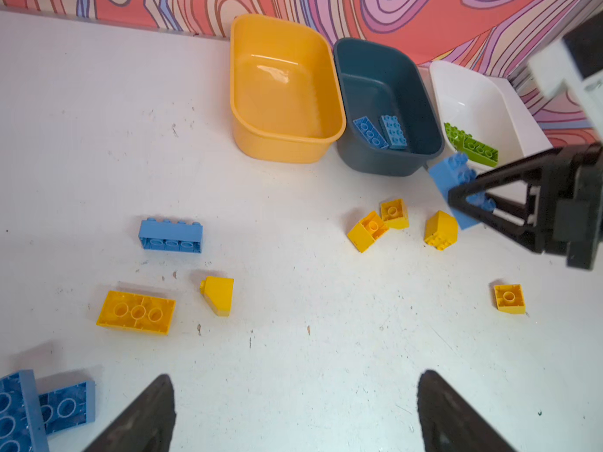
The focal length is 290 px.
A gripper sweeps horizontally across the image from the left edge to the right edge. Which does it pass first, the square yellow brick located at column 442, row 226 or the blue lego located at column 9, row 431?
The blue lego.

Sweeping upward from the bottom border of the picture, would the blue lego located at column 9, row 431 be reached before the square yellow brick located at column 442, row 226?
Yes.

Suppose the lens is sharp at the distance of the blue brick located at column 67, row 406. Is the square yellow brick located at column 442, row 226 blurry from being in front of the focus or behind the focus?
Behind the focus.

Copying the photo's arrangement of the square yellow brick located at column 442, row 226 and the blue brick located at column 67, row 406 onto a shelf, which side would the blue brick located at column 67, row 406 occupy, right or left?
Left.

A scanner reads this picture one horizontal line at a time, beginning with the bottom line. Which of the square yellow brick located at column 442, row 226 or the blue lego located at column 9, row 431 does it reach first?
The blue lego.

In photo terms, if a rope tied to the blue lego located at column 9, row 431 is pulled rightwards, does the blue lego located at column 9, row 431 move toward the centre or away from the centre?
Toward the centre.

